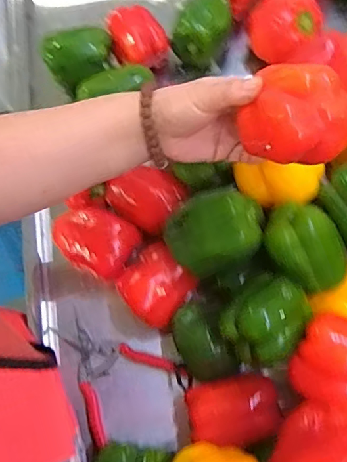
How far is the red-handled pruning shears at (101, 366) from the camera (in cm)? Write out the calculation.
Edges: (94, 321), (94, 452)
Actual size across the view ~ 15.3 cm
Size in the image = 452 - 321 = 131 px
Focal length ~ 470 px
Depth = focal length * actual size / size in the image = 470 * 15.3 / 131 = 54.9 cm
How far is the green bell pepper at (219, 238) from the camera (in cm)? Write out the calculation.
Edges: (171, 254), (261, 207)
Actual size across the view ~ 10.7 cm
Size in the image = sqrt((261 - 171)**2 + (254 - 207)**2) = 102 px
Depth = focal length * actual size / size in the image = 470 * 10.7 / 102 = 49.3 cm
